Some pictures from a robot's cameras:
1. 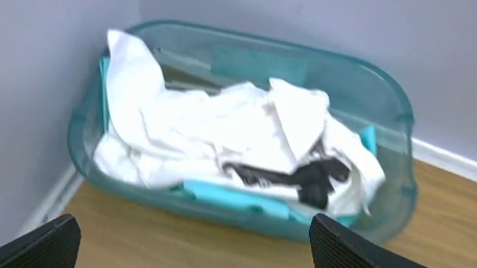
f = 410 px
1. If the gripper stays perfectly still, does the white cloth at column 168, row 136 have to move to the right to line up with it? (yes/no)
yes
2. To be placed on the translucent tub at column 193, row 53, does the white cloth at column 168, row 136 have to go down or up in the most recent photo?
up
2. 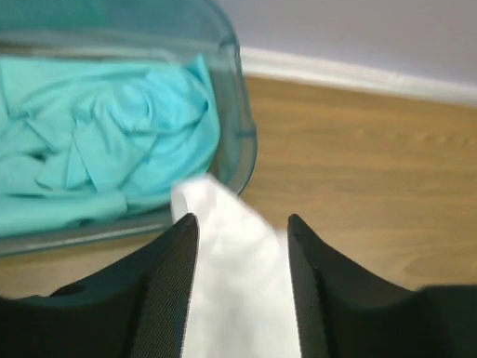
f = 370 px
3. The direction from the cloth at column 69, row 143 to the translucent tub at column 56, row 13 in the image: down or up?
up
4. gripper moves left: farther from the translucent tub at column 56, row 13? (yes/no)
no
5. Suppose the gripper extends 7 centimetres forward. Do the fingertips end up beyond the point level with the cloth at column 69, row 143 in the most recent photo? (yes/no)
no
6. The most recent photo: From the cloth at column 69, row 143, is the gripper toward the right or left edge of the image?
right
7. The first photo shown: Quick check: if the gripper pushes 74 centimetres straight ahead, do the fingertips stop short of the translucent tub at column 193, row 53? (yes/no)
no
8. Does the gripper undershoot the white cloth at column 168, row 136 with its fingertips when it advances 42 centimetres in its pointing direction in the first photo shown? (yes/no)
no
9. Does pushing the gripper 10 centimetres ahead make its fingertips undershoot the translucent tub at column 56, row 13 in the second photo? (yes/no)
yes
